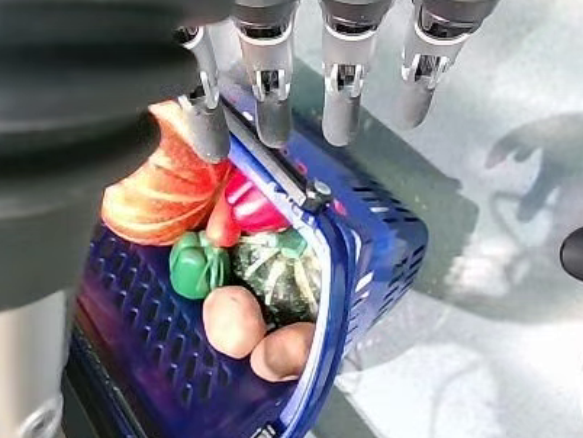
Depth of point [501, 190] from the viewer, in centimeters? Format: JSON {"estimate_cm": 59.8}
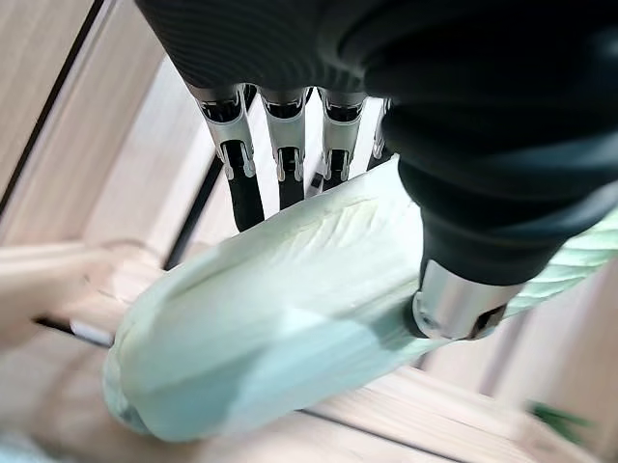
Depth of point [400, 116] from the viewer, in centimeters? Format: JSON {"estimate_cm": 6.3}
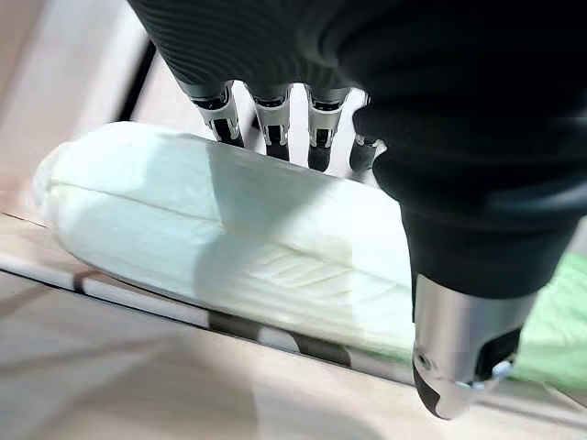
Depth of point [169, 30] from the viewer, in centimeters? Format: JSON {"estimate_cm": 7.1}
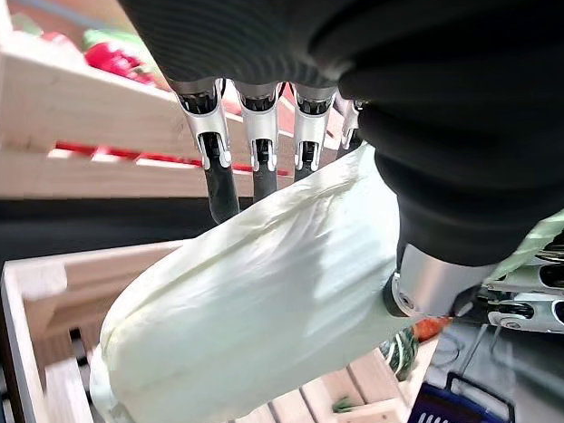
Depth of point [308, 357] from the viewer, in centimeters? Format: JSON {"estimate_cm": 10.6}
